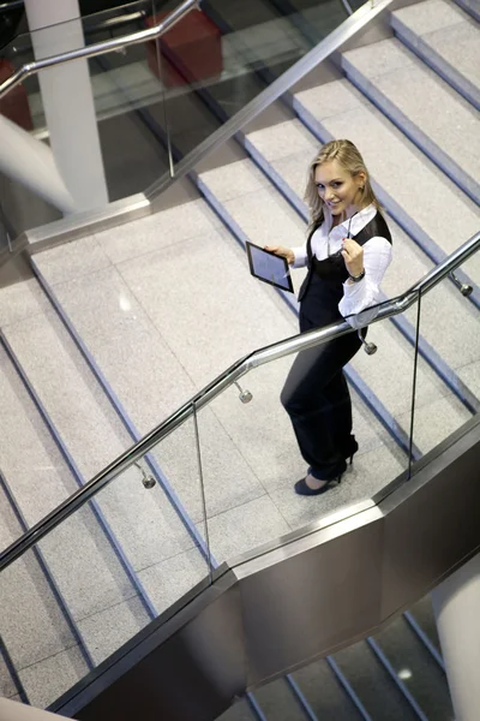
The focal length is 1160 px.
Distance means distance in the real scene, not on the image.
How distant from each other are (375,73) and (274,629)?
10.6 feet

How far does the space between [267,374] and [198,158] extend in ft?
8.30

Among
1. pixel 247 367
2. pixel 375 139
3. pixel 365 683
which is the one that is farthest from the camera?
pixel 365 683

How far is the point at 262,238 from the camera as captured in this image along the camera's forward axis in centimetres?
663

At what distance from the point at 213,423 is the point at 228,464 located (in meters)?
0.25

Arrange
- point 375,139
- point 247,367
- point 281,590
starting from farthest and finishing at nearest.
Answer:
point 375,139, point 281,590, point 247,367

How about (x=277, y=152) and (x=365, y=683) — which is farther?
(x=365, y=683)

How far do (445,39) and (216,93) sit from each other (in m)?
1.36

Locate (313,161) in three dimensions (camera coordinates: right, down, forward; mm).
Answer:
(290, -780, 4566)

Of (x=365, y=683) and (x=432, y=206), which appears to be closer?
(x=432, y=206)

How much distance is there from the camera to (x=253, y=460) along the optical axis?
16.8 feet

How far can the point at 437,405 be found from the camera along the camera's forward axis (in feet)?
17.8

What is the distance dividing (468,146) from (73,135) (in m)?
2.27

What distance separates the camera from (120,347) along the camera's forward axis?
6.39 meters

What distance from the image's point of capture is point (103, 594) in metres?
5.23

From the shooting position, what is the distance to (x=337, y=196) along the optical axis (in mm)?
4520

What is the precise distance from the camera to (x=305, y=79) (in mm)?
6949

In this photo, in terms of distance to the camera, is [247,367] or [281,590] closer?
[247,367]

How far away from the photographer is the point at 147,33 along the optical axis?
6.48 m

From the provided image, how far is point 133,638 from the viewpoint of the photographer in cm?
542

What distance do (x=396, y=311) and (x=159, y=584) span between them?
1.67 m

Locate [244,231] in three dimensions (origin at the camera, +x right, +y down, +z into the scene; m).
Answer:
(0.02, -0.74, 6.70)

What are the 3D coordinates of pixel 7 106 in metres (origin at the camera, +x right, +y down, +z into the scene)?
(-1.30, -1.42, 6.52)
